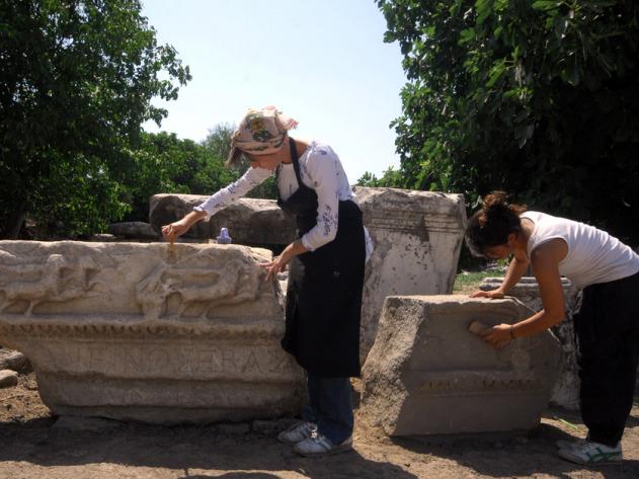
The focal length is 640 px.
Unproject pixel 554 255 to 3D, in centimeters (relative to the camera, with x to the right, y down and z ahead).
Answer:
(103, 7, 281)

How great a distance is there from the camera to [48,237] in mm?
11823

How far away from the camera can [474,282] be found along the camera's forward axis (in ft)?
36.5

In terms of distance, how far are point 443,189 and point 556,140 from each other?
73.5 inches

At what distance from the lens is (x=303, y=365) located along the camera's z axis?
2.95 m

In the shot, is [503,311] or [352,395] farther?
[352,395]

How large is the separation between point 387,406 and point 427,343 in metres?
0.38

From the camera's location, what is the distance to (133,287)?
10.4 ft

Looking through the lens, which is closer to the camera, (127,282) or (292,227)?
(127,282)

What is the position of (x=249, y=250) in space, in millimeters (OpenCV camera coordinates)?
(-362, 58, 3291)

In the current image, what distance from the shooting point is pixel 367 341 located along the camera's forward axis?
451 cm

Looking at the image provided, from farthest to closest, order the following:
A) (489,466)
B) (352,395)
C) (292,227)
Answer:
(292,227), (352,395), (489,466)

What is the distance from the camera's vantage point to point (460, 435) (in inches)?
128

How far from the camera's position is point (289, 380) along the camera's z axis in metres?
3.25

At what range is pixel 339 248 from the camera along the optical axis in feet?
9.31

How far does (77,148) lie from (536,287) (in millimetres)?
7813

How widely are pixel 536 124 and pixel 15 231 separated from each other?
7920 mm

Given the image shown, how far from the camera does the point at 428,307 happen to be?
3153 millimetres

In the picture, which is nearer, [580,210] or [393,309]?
[393,309]

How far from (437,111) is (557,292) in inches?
187

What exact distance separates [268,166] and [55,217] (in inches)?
364

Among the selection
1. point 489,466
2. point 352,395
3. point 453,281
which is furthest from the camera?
point 453,281

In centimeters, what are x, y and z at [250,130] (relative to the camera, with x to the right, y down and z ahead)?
(-30, -48, 277)
